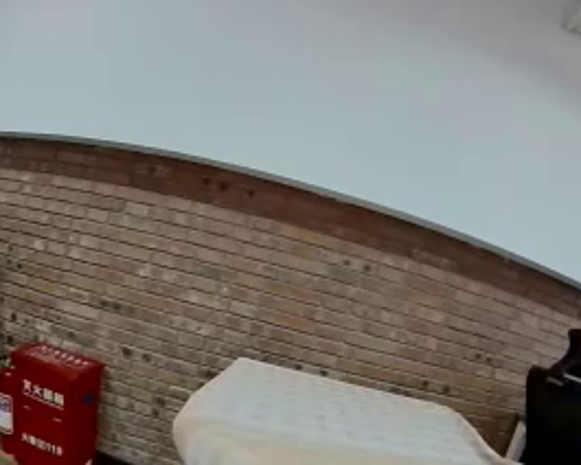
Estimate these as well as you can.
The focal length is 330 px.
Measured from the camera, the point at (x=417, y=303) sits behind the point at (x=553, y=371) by 0.38 metres.
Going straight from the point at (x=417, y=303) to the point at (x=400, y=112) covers 0.78 metres.
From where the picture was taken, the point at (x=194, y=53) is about 1.39 metres away.
